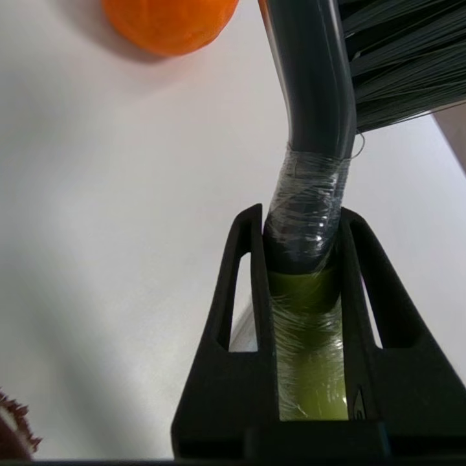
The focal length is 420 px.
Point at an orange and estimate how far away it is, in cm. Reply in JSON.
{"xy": [170, 26], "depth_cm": 21.3}
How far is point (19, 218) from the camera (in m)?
0.195
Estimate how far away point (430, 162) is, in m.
0.423
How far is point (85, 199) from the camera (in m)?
0.214
